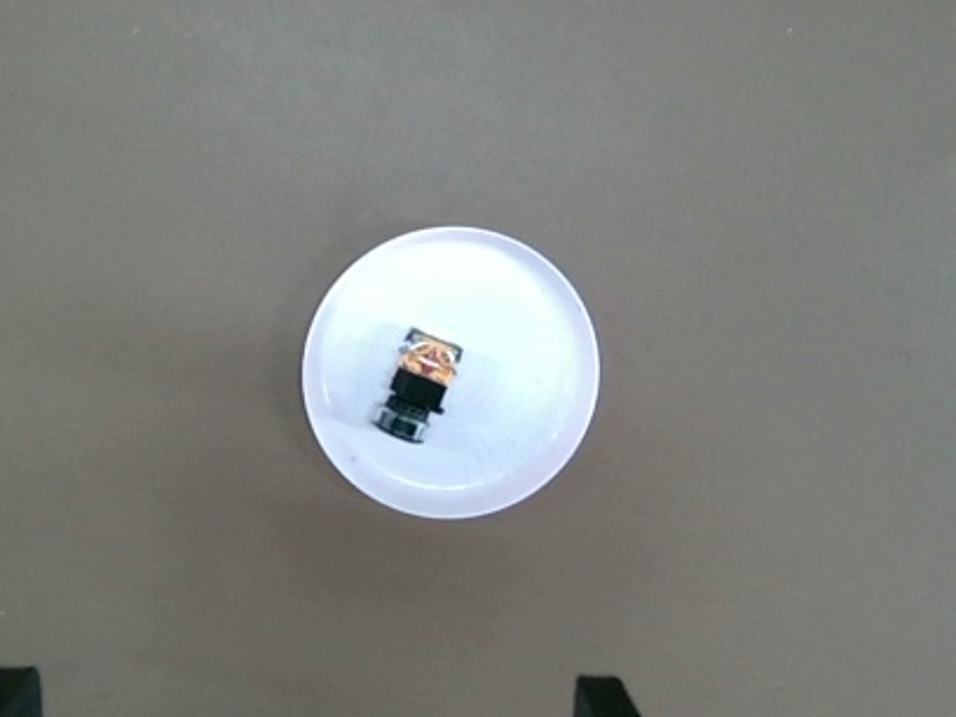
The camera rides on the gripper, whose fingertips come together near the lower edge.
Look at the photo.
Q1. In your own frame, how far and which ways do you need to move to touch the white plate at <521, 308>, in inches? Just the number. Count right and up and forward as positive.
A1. (+4.2, +1.9, +16.2)

